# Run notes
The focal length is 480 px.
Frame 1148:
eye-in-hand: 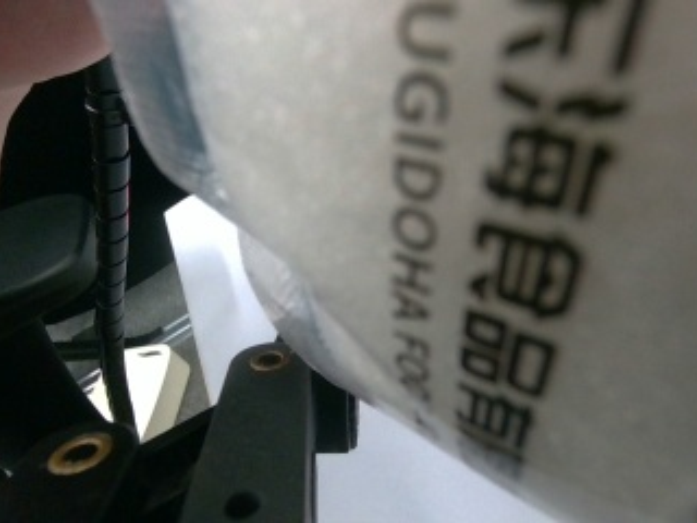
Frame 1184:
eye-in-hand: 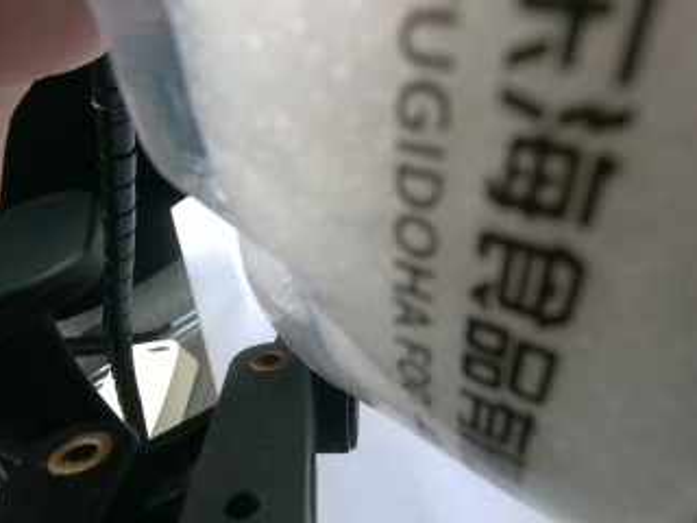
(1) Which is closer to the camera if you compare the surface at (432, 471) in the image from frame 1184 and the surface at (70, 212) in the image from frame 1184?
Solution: The surface at (432, 471) in the image from frame 1184
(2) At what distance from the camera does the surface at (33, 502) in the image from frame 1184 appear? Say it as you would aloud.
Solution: Seven centimetres
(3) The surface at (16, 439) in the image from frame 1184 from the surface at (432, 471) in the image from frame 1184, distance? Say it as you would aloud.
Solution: Twenty-nine centimetres
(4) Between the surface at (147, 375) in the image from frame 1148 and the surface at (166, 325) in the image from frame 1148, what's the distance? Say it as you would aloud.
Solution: Eighteen centimetres
